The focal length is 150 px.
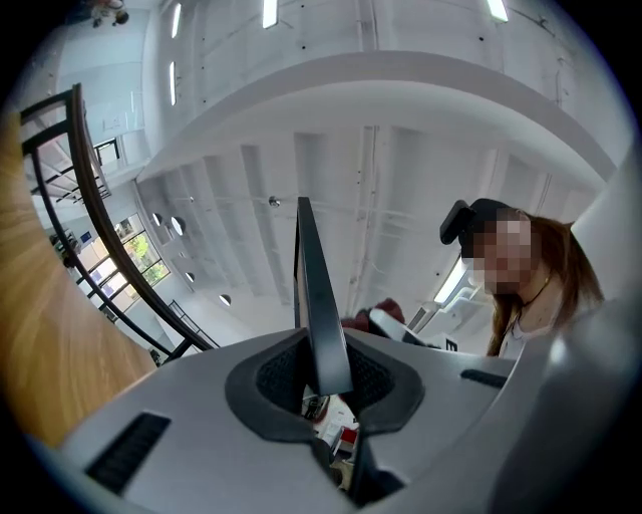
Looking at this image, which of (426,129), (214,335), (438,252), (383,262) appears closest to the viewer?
(426,129)

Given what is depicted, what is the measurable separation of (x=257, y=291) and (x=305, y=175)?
5.19 meters

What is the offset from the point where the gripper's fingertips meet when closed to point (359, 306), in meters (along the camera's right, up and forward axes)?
(1.071, -1.344, 3.813)

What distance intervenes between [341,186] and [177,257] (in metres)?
7.96

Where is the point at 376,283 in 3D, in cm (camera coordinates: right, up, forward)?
(127.2, -63.9, 325.0)

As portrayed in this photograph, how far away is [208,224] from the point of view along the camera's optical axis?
4.80 meters

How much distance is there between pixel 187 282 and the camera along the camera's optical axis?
6.32m

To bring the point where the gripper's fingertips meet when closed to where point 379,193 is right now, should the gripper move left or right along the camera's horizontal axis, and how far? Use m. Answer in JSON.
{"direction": "right", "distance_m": 0.945}

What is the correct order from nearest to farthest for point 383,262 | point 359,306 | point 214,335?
point 383,262 → point 359,306 → point 214,335

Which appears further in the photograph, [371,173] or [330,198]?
[330,198]

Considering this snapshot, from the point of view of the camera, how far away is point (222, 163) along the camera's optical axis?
3.34 metres

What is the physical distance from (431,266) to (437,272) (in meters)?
0.19

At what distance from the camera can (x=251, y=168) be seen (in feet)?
10.21

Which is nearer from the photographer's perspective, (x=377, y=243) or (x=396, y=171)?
(x=396, y=171)

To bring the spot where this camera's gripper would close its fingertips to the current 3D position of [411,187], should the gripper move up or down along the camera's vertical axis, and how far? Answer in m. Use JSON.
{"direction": "up", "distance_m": 1.070}

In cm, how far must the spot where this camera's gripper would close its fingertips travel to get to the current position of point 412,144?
255.7

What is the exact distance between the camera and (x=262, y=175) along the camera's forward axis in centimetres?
312.7

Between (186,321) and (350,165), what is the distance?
8.53m

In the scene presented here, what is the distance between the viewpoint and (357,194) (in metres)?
2.33

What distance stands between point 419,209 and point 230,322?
7.33 meters

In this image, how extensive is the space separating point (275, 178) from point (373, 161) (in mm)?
2073

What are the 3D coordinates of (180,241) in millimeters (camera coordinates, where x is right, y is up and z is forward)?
(-6094, 594, 5275)

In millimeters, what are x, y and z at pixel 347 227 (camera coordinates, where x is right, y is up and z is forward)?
(540, 535, 2887)

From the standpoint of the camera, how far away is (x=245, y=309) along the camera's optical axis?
19.402 ft

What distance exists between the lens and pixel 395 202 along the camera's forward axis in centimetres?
220.0

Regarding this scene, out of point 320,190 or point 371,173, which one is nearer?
point 371,173

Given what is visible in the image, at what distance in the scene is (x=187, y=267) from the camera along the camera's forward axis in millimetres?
6007
